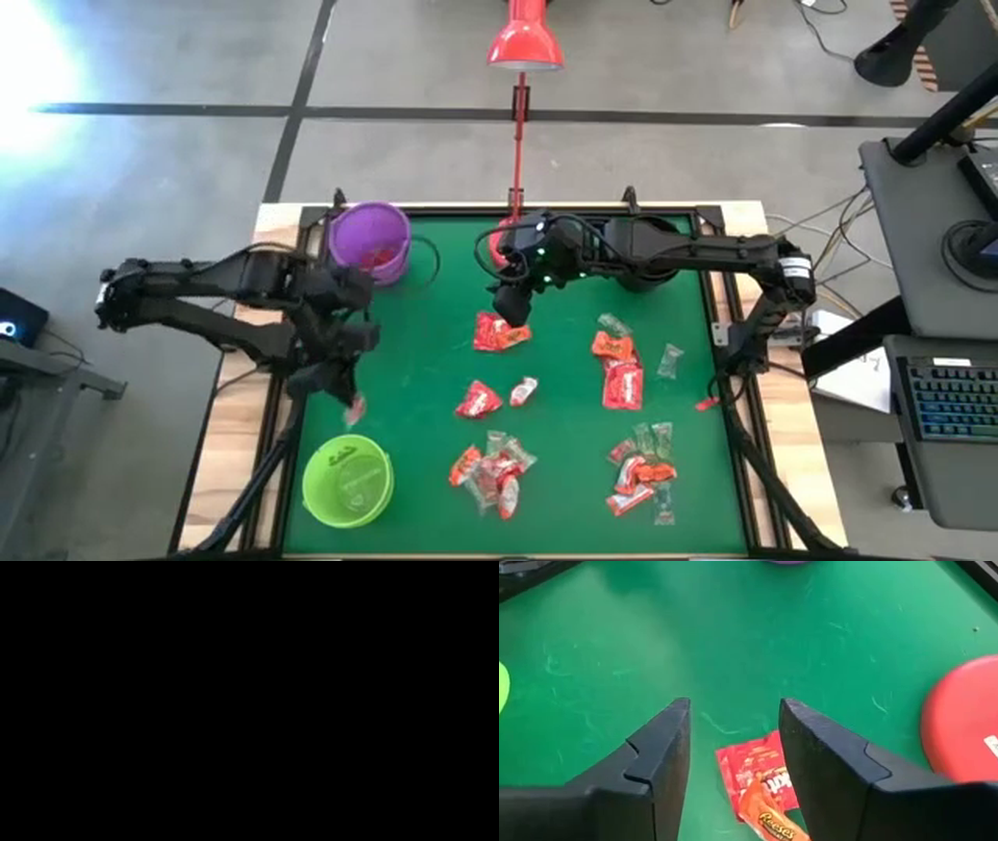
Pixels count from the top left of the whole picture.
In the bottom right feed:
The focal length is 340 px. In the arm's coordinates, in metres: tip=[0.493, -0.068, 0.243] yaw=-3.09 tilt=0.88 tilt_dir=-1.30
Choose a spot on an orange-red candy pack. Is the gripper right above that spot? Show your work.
Orange-red candy pack: pixel (761, 791)
Going straight down, the gripper lands at: (789, 797)
Offset right in the picture ≈ -0.023 m
Offset up in the picture ≈ 0.004 m
Picture right, in the arm's axes = (cos(yaw), sin(yaw)) = (cos(-3.09), sin(-3.09)) = (-0.999, -0.052)
Picture up, in the arm's axes = (-sin(yaw), cos(yaw)) = (0.052, -0.999)
Move = offset right × picture right + offset up × picture up = -0.023 × (-0.999, -0.052) + 0.004 × (0.052, -0.999) = (0.023, -0.003) m
Target = tip + move = (0.493, -0.068) + (0.023, -0.003) = (0.516, -0.071) m
Length of the move = √(0.023² + (-0.003)²) = 0.023 m
Lined up (within 0.02 m)? 0.023 ≥ 0.02, so no
